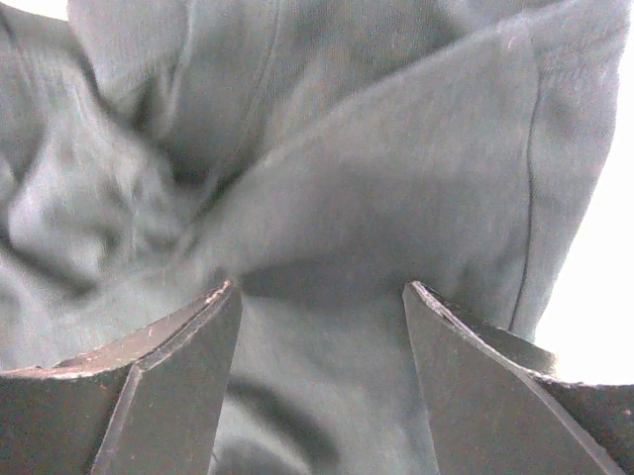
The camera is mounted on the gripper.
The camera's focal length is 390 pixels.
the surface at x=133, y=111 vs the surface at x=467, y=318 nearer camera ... the surface at x=467, y=318
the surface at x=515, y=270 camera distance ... 0.14 m
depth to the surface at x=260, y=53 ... 0.12 m
